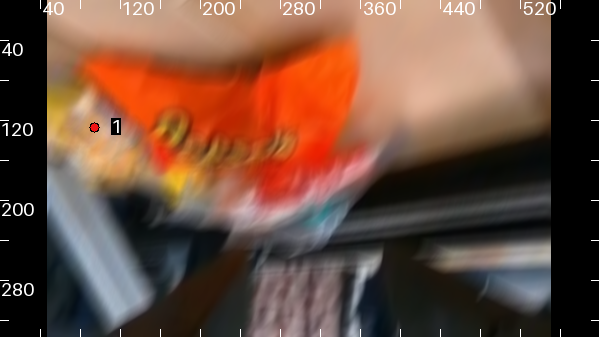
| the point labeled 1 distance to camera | 12 centimeters |
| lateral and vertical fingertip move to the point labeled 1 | left 7 centimeters; up 3 centimeters |
